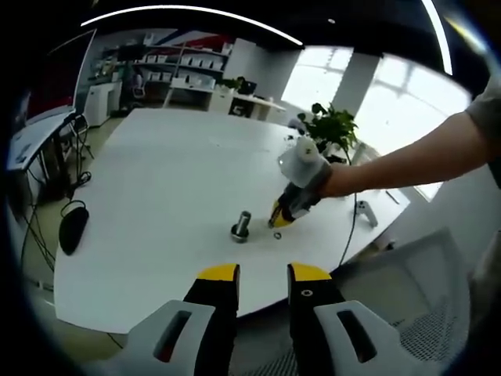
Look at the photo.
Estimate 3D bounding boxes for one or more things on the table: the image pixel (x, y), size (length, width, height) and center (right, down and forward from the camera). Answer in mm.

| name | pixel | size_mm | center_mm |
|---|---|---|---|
| metal bolt | [239, 233] | [33, 23, 66] | [-19, 79, 310] |

